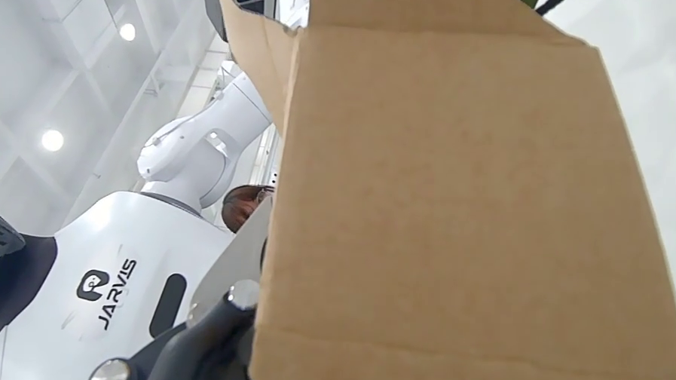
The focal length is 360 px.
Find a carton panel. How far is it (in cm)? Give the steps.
Position in the image: (471, 263)
Edge pixels: (264, 267), (660, 237)
Apparent size = √((660 - 264)² + (267 - 237)²) = 397 px
Actual size ≈ 7.0 cm
Distance = focal length · actual size / apparent size = 360 · 7.0 / 397 = 6.3 cm
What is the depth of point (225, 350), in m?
0.073
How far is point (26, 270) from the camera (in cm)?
41.0
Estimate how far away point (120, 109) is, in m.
5.115
